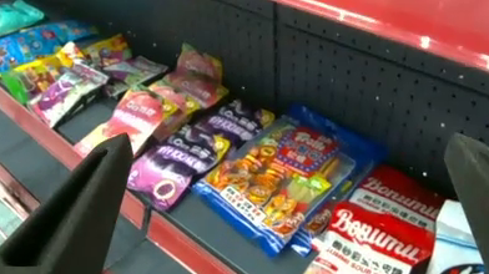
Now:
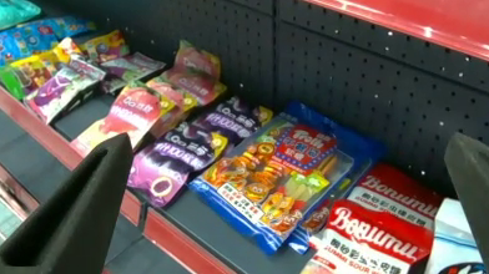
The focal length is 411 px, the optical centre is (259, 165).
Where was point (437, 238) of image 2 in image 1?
[438, 239]
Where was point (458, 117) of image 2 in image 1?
[459, 119]
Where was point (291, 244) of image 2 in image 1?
[293, 246]
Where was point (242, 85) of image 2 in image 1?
[244, 87]
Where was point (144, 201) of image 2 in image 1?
[147, 204]
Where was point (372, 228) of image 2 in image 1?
[374, 230]
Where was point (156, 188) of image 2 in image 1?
[159, 191]
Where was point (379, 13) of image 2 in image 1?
[377, 22]
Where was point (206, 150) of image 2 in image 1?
[209, 152]
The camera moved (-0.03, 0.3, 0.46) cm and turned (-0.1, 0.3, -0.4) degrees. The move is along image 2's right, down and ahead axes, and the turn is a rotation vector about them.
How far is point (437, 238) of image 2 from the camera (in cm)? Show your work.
In image 1: (438, 239)
Lens distortion: small
Corrected for the turn = (438, 239) rotated by (0.1, -0.3, 0.4) degrees = (435, 239)
Disparity in x = 435 - 437 = -2 px, too small to triangulate
Depth by eye: about 48.9 cm
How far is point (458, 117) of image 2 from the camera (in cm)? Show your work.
In image 1: (459, 119)
Lens distortion: small
Corrected for the turn = (459, 119) rotated by (0.1, -0.3, 0.4) degrees = (457, 120)
Disparity in y = 120 - 117 = 3 px, too small to triangulate
Depth by eye: about 54.2 cm
